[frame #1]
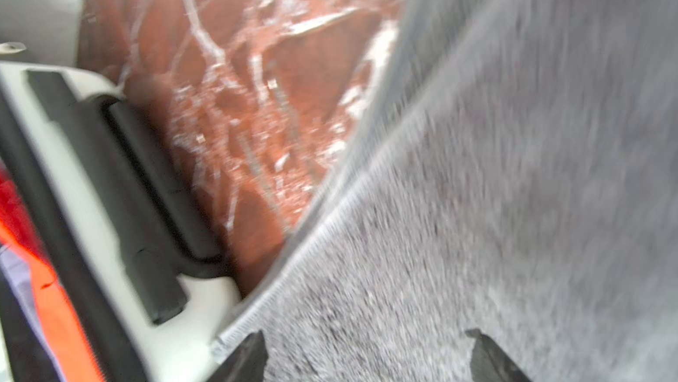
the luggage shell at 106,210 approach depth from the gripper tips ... 11.4cm
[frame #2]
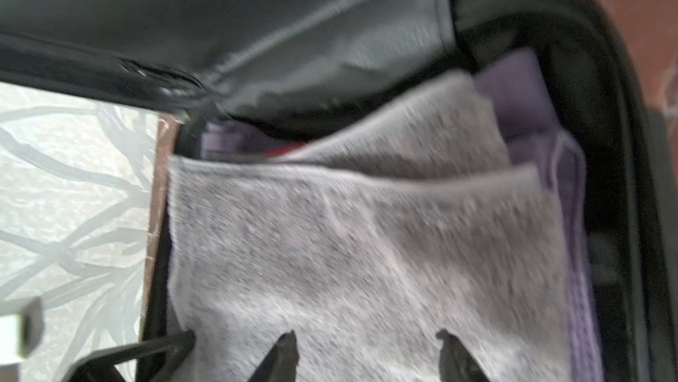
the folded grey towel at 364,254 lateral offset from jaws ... right 0.2cm
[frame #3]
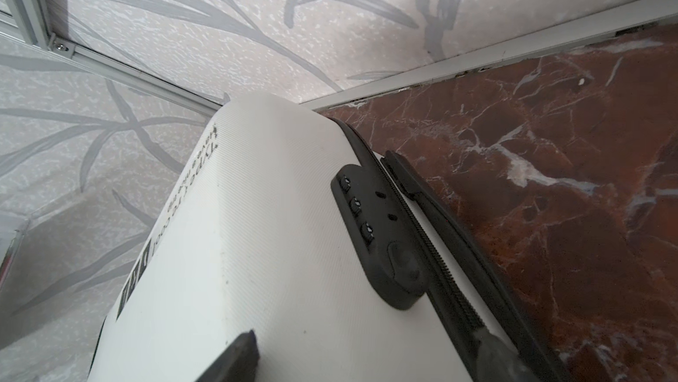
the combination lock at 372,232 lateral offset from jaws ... right 0.6cm
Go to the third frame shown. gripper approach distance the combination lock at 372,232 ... 5.6cm
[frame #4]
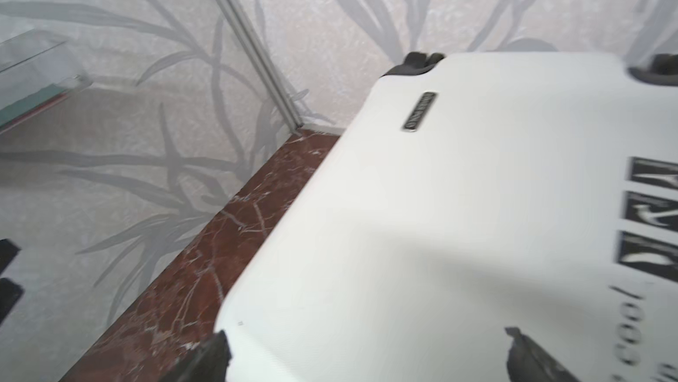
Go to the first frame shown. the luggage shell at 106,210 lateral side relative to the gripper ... left
